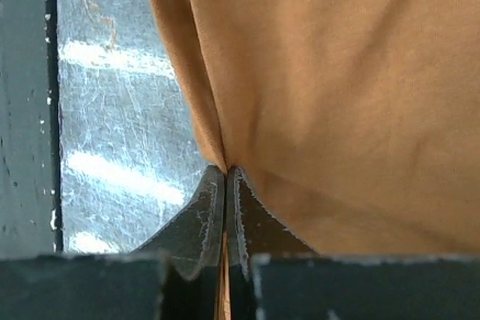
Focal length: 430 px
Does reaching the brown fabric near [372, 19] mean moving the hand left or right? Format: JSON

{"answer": "right"}

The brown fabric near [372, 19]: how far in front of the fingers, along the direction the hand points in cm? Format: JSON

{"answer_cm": 2.9}

